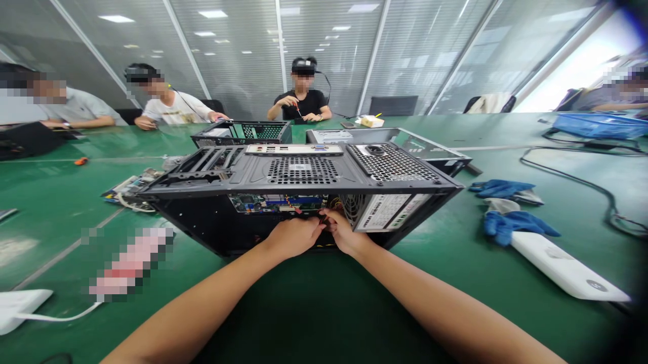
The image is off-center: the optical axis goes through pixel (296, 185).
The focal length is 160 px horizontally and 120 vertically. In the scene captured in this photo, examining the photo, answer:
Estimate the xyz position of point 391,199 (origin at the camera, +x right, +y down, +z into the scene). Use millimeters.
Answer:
(116, 23, 195)

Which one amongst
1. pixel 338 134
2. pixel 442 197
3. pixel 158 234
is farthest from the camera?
pixel 338 134

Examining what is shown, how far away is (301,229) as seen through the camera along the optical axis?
295mm

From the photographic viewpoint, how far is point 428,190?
0.569 feet

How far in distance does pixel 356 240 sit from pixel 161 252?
438 mm

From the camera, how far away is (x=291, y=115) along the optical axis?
1479 millimetres

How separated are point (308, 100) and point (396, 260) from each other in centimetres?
155.7

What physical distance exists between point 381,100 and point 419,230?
180.2 centimetres

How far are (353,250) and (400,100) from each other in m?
2.11

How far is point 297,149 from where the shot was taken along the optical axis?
0.27 meters

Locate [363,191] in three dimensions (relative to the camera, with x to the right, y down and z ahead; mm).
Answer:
(73, 9, 175)

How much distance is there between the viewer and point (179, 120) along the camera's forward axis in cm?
154.4

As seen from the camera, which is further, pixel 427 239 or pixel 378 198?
pixel 427 239

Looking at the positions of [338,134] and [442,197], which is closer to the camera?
[442,197]

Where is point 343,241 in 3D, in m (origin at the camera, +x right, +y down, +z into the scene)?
(0.089, 0.143, 0.306)

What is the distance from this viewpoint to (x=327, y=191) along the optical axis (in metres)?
0.17

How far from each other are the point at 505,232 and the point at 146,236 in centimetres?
81.9

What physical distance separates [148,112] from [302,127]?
149.7cm

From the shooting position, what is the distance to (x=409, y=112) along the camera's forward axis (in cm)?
169.3

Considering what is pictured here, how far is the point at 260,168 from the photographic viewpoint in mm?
209

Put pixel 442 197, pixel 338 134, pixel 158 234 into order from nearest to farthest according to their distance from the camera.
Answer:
pixel 442 197 → pixel 158 234 → pixel 338 134

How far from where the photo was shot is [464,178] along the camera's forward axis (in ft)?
2.05
